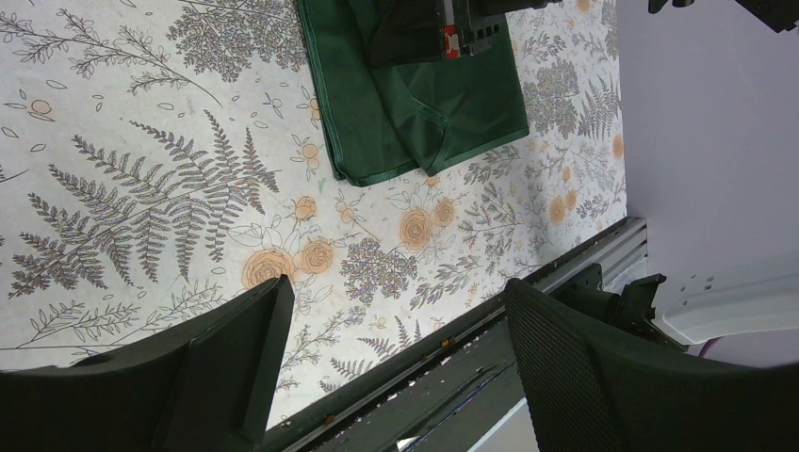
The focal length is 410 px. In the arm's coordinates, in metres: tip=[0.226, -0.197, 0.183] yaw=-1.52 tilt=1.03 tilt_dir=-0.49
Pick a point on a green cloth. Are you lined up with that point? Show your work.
Green cloth: at (415, 117)
Going straight down, the gripper lands at: (235, 248)
Gap right in the image ≈ 0.150 m
Gap up in the image ≈ 0.109 m
Image right, in the arm's axes = (cos(yaw), sin(yaw)) = (cos(-1.52), sin(-1.52)) = (0.051, -0.999)
Image up, in the arm's axes = (-sin(yaw), cos(yaw)) = (0.999, 0.051)
Move = gap right * image right + gap up * image up = 0.150 * (0.051, -0.999) + 0.109 * (0.999, 0.051) = (0.117, -0.144) m
Goal = tip + move = (0.226, -0.197) + (0.117, -0.144) = (0.343, -0.341) m
Distance to move = sqrt(0.117^2 + (-0.144)^2) = 0.186 m
Lined up (within 0.02 m)? 0.186 >= 0.02, so no
